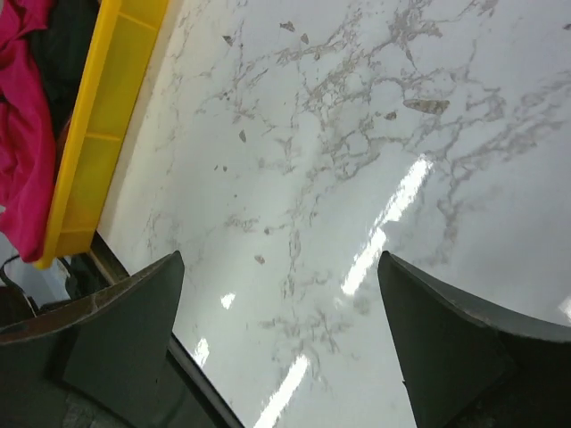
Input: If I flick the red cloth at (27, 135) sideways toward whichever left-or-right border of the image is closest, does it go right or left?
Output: left
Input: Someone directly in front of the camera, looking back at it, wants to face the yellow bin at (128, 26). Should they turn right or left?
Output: right
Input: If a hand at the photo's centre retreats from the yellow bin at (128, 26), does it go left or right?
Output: right
